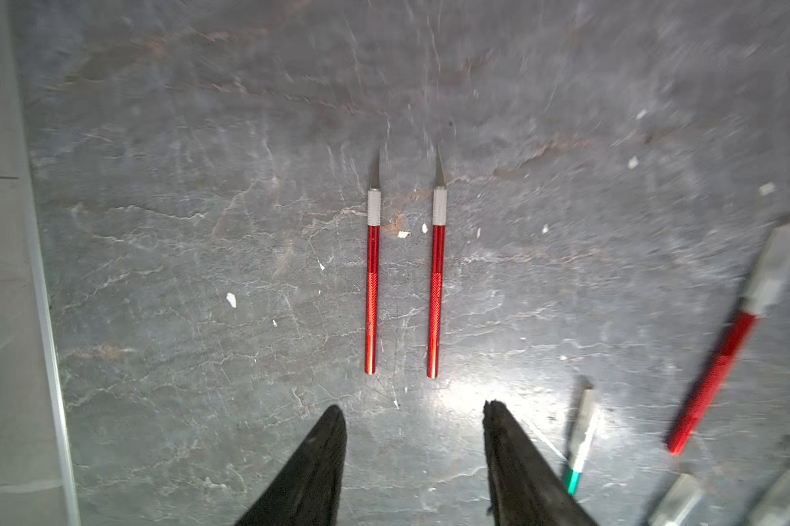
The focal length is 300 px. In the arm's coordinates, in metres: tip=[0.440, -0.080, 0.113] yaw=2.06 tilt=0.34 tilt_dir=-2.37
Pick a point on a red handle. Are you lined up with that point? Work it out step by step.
Red handle: pixel (738, 335)
Going straight down, the gripper lands at: (430, 315)
Gap right in the picture: about 0.178 m
Gap up in the picture: about -0.006 m
Picture right, in the arm's axes = (cos(yaw), sin(yaw)) = (cos(2.06), sin(2.06)) = (-0.470, 0.883)
Picture up, in the arm's axes = (-sin(yaw), cos(yaw)) = (-0.883, -0.470)
Move = gap right * picture right + gap up * picture up = 0.178 * (-0.470, 0.883) + (-0.006) * (-0.883, -0.470) = (-0.078, 0.160) m
Goal = tip + move = (0.440, -0.080) + (-0.078, 0.160) = (0.362, 0.080) m
Distance to move = sqrt((-0.078)^2 + 0.160^2) = 0.178 m
Lined up (within 0.02 m)? 0.178 >= 0.02, so no
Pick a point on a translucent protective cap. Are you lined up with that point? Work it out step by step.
Translucent protective cap: pixel (684, 495)
Going straight down, the gripper lands at: (430, 315)
Gap right in the picture: about 0.167 m
Gap up in the picture: about -0.113 m
Picture right, in the arm's axes = (cos(yaw), sin(yaw)) = (cos(2.06), sin(2.06)) = (-0.470, 0.883)
Picture up, in the arm's axes = (-sin(yaw), cos(yaw)) = (-0.883, -0.470)
Move = gap right * picture right + gap up * picture up = 0.167 * (-0.470, 0.883) + (-0.113) * (-0.883, -0.470) = (0.021, 0.201) m
Goal = tip + move = (0.440, -0.080) + (0.021, 0.201) = (0.461, 0.121) m
Distance to move = sqrt(0.021^2 + 0.201^2) = 0.202 m
Lined up (within 0.02 m)? 0.202 >= 0.02, so no
